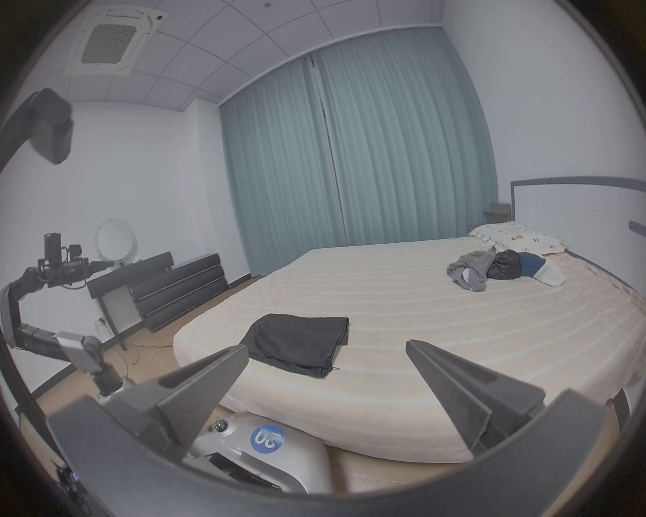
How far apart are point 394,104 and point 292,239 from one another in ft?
6.365

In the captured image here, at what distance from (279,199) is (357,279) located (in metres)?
1.690

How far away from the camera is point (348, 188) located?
1.785 metres

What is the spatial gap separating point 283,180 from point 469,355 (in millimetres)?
2261

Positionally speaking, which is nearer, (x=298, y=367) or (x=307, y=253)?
(x=298, y=367)

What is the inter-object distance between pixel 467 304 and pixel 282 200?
212.0 centimetres

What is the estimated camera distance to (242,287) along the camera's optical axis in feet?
7.527

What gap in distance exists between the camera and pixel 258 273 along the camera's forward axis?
263.8 centimetres

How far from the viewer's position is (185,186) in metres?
1.990

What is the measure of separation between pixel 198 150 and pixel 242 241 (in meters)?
1.484

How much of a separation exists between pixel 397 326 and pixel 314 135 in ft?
6.695

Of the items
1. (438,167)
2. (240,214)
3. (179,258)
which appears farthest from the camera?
(240,214)

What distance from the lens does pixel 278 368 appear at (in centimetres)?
39.4

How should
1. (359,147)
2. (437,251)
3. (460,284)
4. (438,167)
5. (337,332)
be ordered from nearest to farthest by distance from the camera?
(337,332) → (460,284) → (437,251) → (438,167) → (359,147)

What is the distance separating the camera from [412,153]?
144.0 cm

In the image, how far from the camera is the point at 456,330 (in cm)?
38.5

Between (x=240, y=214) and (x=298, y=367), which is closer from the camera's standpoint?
(x=298, y=367)

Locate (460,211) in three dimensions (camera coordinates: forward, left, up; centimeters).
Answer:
(144.7, -139.4, 48.3)

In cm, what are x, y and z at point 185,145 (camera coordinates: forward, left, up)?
(187.2, 202.2, 168.9)

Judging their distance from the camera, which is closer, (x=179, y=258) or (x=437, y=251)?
(x=437, y=251)

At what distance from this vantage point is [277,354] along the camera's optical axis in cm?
43.0

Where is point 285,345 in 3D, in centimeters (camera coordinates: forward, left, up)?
(45.7, 10.3, -24.4)

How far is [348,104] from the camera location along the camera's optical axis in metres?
1.478
